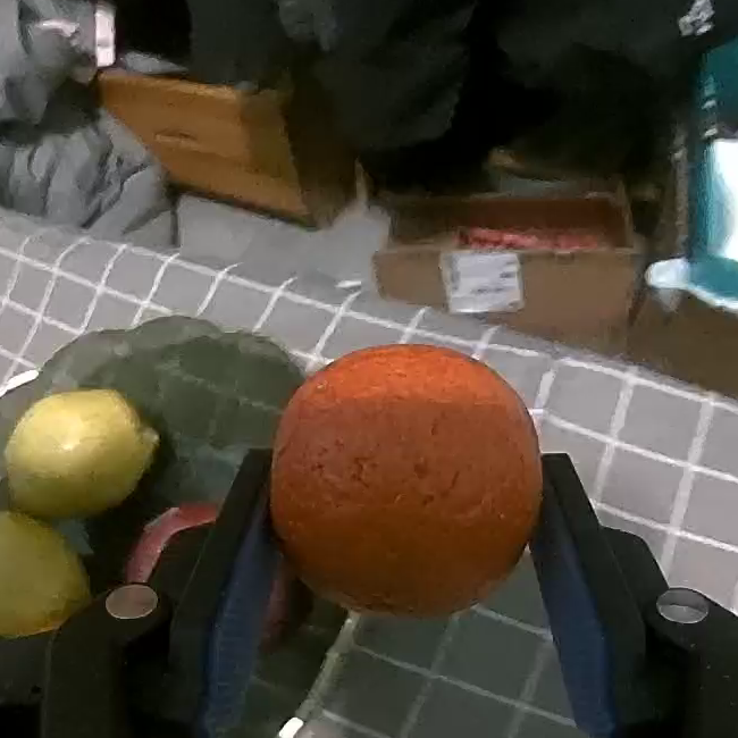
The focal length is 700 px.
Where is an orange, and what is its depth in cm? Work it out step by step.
Position in the image: (405, 467)
Edge pixels: (271, 480), (541, 480)
Size in the image = 541 - 271 = 270 px
Actual size ≈ 4.0 cm
Distance = focal length * actual size / size in the image = 700 * 4.0 / 270 = 10.4 cm
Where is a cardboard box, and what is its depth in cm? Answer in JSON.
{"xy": [576, 298], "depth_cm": 70.3}
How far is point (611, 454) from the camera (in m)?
0.313
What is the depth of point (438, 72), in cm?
52.5
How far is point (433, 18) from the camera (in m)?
0.496
